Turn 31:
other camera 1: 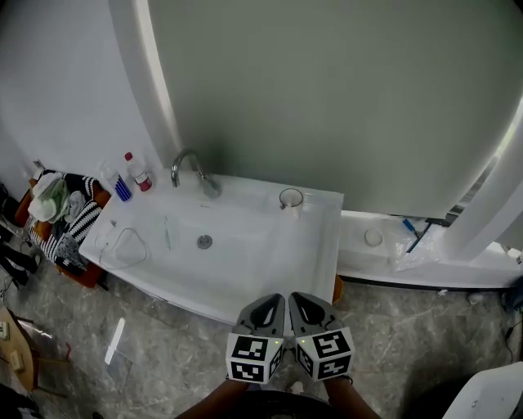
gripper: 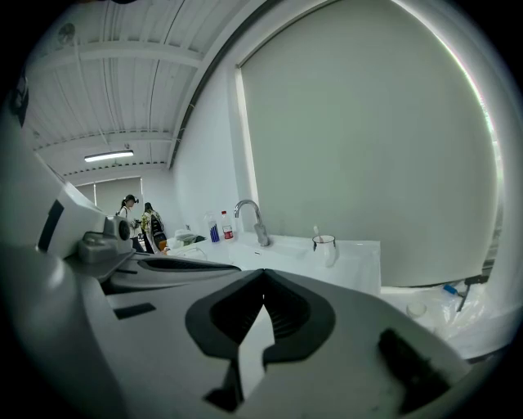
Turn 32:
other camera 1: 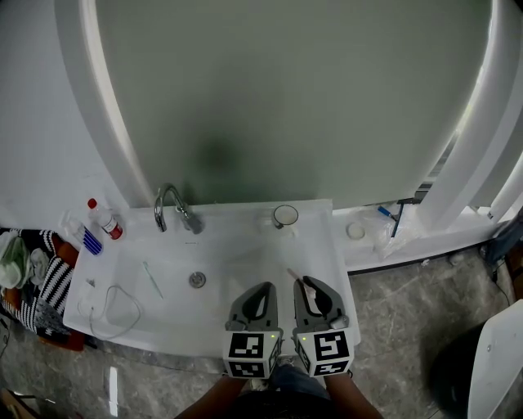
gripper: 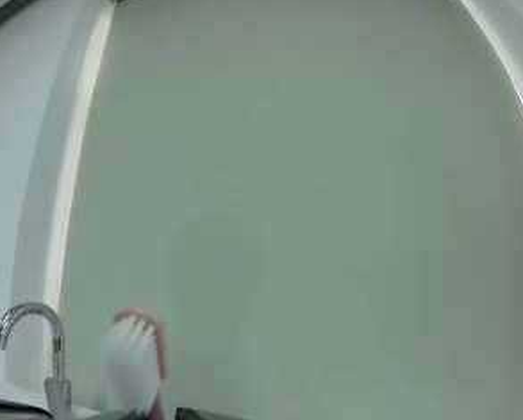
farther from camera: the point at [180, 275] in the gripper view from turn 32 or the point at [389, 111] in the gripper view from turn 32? The point at [389, 111] in the gripper view from turn 32
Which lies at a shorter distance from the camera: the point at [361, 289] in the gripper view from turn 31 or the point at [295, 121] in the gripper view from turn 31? The point at [361, 289] in the gripper view from turn 31
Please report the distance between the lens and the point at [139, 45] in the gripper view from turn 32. 960 millimetres
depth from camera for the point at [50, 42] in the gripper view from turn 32 838 millimetres
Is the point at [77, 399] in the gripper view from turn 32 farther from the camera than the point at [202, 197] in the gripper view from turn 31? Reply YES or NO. NO
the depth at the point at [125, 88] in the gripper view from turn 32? 870 millimetres
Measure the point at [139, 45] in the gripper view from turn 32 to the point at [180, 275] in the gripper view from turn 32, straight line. 929 millimetres
